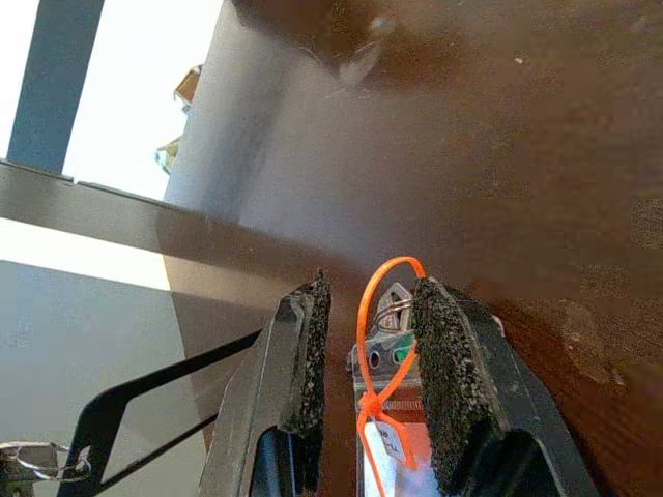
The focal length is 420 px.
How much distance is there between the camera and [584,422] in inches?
3.43

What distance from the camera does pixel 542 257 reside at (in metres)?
0.102

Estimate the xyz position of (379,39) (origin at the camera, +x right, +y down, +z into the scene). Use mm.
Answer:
(23, -96, 200)

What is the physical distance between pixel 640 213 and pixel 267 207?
0.224 m

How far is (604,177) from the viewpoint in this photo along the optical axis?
9.4 centimetres

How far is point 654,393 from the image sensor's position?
79 mm

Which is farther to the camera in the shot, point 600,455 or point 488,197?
point 488,197

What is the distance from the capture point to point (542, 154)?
0.108 m

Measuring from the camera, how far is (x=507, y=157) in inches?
4.62

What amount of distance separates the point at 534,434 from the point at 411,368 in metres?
0.049

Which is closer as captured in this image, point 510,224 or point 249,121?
point 510,224

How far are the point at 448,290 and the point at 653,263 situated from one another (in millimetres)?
40

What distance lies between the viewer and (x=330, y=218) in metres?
0.199

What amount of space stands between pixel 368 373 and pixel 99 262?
61.7cm

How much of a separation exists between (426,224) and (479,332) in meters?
0.062

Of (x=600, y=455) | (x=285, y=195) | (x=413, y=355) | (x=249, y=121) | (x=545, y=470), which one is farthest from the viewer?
(x=249, y=121)

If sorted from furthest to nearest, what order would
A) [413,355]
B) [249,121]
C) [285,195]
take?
1. [249,121]
2. [285,195]
3. [413,355]

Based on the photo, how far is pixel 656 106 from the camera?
0.088m

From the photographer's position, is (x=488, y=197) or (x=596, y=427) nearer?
(x=596, y=427)

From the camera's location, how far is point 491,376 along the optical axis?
74mm

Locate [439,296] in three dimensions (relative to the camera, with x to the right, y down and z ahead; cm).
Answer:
(2.5, 1.3, 9.5)

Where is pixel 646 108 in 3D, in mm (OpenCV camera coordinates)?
(68, -28, 90)

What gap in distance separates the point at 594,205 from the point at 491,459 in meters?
0.060
